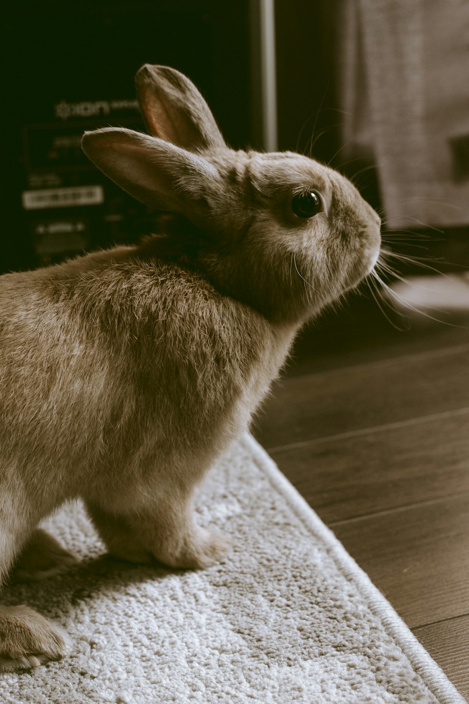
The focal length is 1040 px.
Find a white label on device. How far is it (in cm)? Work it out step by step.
Location: (63, 197)
Edges: (22, 201), (103, 194)
Size in the image = sqrt((103 - 22)**2 + (201 - 194)**2) = 81 px
Actual size ~ 5.8 cm
Depth = focal length * actual size / size in the image = 1040 * 5.8 / 81 = 74.5 cm
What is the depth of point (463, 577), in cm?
52.1
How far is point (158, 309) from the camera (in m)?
0.48
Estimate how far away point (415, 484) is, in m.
0.60
